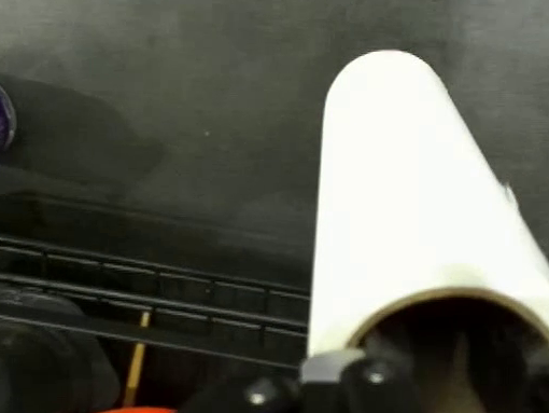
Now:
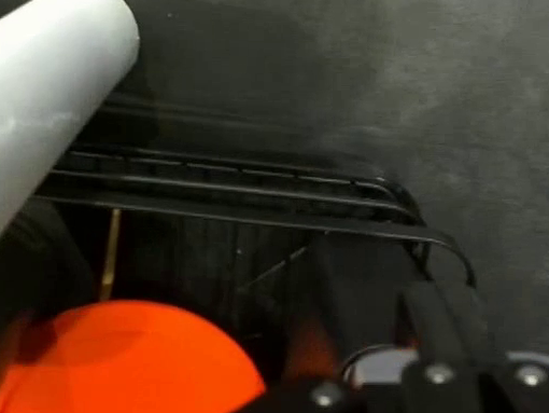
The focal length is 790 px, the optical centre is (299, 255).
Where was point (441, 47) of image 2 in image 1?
hidden
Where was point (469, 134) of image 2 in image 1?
hidden
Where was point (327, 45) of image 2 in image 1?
hidden
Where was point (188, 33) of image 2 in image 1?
[224, 152]
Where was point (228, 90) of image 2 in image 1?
[260, 206]
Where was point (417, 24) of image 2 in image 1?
hidden
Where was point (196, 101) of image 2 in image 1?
[228, 215]
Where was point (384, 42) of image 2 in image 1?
hidden
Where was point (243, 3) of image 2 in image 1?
[279, 127]
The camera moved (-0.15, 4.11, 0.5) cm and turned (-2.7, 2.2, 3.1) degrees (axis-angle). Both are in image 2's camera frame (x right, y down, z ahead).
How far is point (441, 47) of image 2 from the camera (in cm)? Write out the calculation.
In image 1: hidden, so can't triangulate
Depth: about 39.0 cm
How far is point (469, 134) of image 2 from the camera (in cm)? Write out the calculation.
In image 1: hidden, so can't triangulate
Depth: about 41.1 cm
